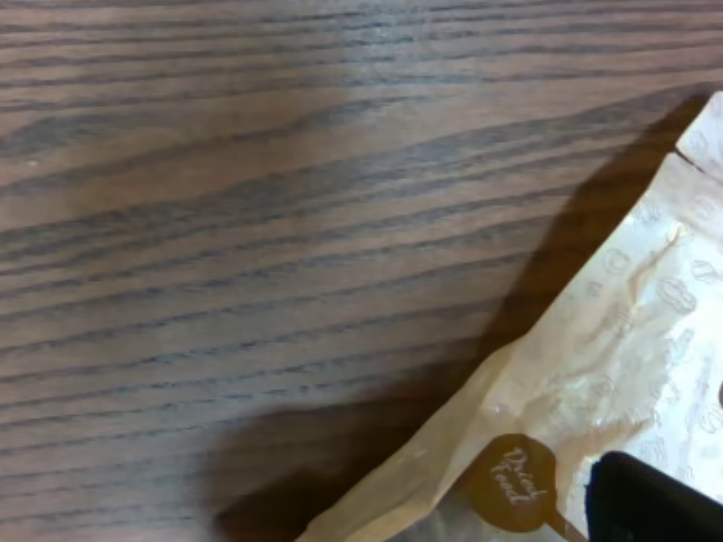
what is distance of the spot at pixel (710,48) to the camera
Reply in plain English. Its depth is about 16.0 centimetres.
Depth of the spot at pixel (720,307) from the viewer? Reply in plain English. The camera is 14.2 centimetres from the spot at pixel (720,307).
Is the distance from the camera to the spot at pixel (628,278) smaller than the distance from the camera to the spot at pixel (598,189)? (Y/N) Y.
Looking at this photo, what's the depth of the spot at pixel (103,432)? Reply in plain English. Roughly 16.8 centimetres.
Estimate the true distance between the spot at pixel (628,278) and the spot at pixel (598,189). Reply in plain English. Around 3.4 centimetres, point to point.
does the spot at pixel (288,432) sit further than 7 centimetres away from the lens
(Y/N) Y.
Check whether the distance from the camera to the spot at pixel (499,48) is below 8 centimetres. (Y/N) N.
